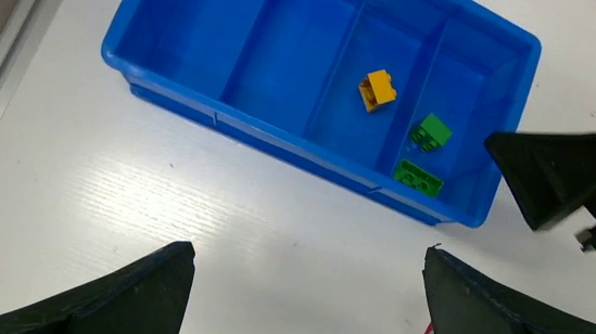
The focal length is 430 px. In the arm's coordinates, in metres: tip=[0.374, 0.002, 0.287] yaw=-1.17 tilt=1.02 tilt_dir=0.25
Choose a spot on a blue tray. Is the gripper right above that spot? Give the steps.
Blue tray: pixel (288, 9)
Going straight down, the gripper lands at: (250, 258)
Error right in the picture ≈ 0.028 m
Error up in the picture ≈ 0.253 m
Picture right, in the arm's axes = (cos(yaw), sin(yaw)) = (cos(-1.17), sin(-1.17)) = (0.390, -0.921)
Picture up, in the arm's axes = (-sin(yaw), cos(yaw)) = (0.921, 0.390)
Move = error right × picture right + error up × picture up = 0.028 × (0.390, -0.921) + 0.253 × (0.921, 0.390) = (0.244, 0.073) m
Goal = tip + move = (0.374, 0.002) + (0.244, 0.073) = (0.618, 0.075) m
Length of the move = √(0.244² + 0.073²) = 0.255 m
Lined up (within 0.02 m)? 0.255 ≥ 0.02, so no
